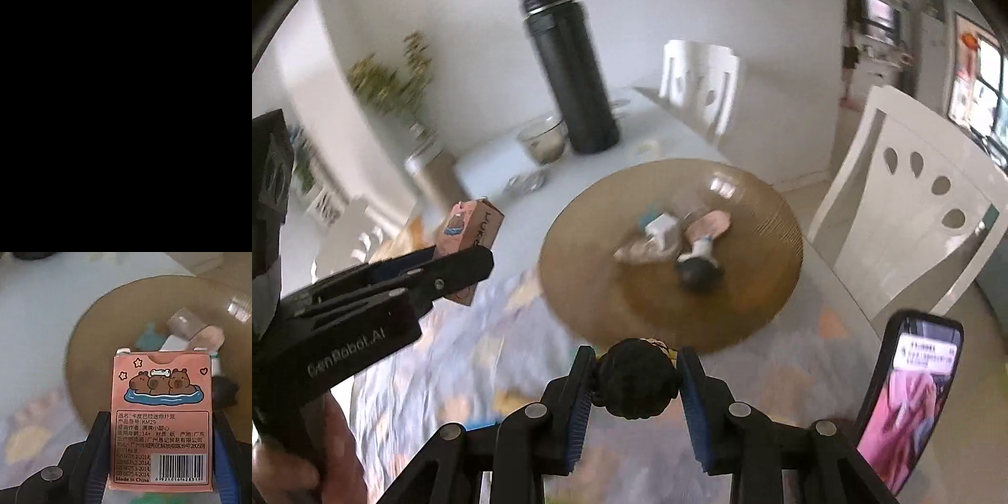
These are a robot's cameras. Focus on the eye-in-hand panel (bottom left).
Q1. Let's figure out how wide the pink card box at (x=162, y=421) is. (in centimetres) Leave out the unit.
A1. 3.9

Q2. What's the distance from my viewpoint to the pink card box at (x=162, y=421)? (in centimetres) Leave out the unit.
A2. 10.7

